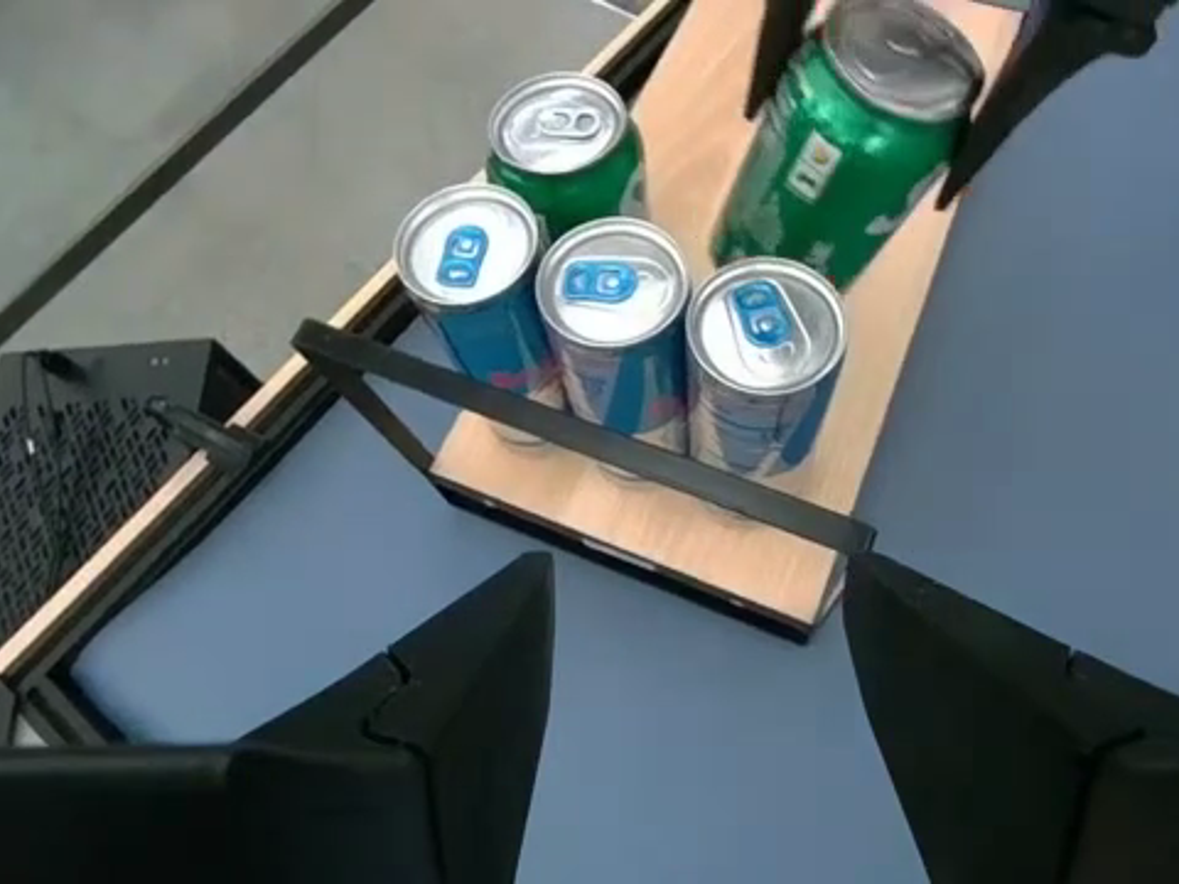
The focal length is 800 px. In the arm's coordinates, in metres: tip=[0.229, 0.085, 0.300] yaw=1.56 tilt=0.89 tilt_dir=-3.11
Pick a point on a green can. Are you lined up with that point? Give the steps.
Green can: at (851, 136)
Where the gripper would land if lowered straight down: (683, 824)
Gap right in the image ≈ 0.057 m
Gap up in the image ≈ 0.177 m
Image right, in the arm's axes = (cos(yaw), sin(yaw)) = (cos(1.56), sin(1.56)) = (0.011, 1.000)
Image up, in the arm's axes = (-sin(yaw), cos(yaw)) = (-1.000, 0.011)
Move = gap right * image right + gap up * image up = 0.057 * (0.011, 1.000) + 0.177 * (-1.000, 0.011) = (-0.176, 0.059) m
New position = tip + move = (0.229, 0.085) + (-0.176, 0.059) = (0.053, 0.144) m
Distance to move = sqrt((-0.176)^2 + 0.059^2) = 0.186 m
Lined up (within 0.02 m)? 0.186 >= 0.02, so no
